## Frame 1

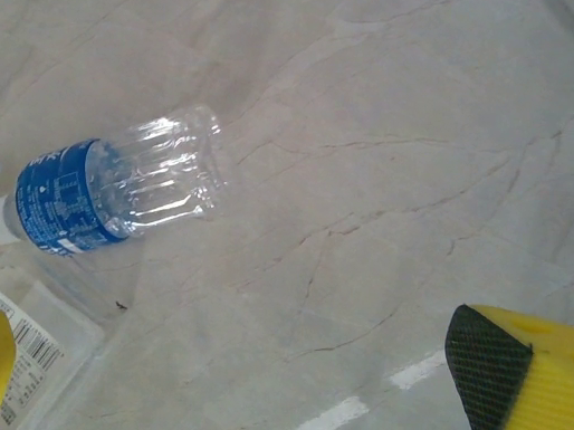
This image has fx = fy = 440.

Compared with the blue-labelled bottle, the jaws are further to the right in the image.
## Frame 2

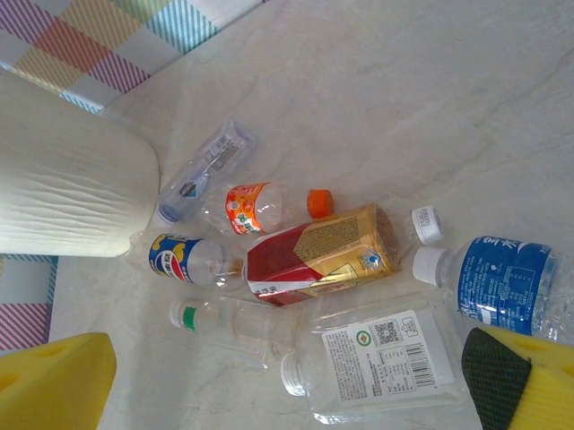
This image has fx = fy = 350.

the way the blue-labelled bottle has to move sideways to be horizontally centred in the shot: left.
